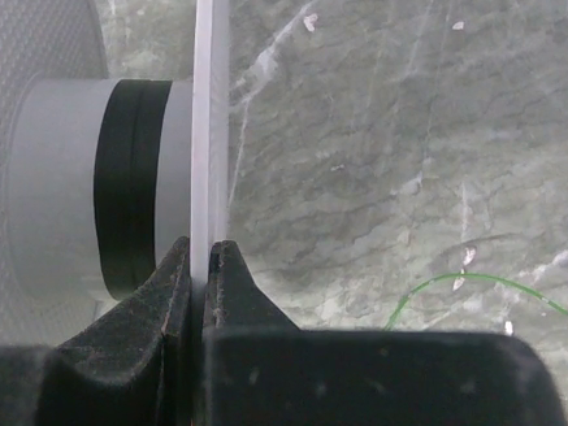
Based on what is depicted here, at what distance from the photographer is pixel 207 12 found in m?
0.12

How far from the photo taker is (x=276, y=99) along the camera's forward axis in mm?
314

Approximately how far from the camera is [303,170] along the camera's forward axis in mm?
312

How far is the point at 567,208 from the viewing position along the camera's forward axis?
11.16 inches

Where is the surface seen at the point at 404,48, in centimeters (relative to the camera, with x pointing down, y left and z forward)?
(-8.6, -6.3, 29.7)

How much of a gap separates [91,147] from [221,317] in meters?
0.10

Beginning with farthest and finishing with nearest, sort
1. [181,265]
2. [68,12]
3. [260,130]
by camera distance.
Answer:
1. [260,130]
2. [68,12]
3. [181,265]

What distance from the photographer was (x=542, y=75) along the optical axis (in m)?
0.28

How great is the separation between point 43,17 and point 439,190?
20.6 cm

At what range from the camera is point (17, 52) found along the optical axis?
16.0 cm

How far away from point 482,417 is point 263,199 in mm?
287

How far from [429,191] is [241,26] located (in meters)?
0.14

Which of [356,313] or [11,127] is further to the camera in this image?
[356,313]

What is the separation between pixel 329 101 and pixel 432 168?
6.4cm

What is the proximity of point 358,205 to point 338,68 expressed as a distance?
0.246 feet

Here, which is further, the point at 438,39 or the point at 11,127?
the point at 438,39

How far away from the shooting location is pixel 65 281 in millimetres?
174

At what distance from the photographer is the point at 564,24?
0.28 m

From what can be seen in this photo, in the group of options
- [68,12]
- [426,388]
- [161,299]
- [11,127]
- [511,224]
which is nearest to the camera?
[426,388]

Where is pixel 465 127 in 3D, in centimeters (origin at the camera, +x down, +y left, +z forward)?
(-4.3, -9.1, 29.2)

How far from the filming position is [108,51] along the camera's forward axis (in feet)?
1.10

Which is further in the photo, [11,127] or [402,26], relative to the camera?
[402,26]

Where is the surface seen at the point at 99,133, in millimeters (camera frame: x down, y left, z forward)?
(-24, 57, 167)
